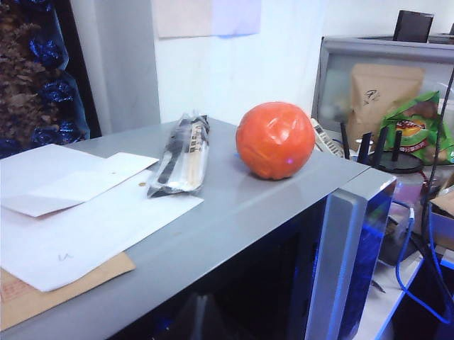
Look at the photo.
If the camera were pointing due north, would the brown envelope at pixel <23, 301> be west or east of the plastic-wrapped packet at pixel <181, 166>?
west
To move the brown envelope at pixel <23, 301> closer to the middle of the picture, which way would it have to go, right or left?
right
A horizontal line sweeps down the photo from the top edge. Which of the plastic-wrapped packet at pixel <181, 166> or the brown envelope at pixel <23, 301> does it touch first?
the plastic-wrapped packet
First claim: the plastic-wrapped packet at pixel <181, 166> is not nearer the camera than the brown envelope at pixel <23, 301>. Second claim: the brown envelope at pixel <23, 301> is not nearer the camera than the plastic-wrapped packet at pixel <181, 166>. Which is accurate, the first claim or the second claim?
the first claim
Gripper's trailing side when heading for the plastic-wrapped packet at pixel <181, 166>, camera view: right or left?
right
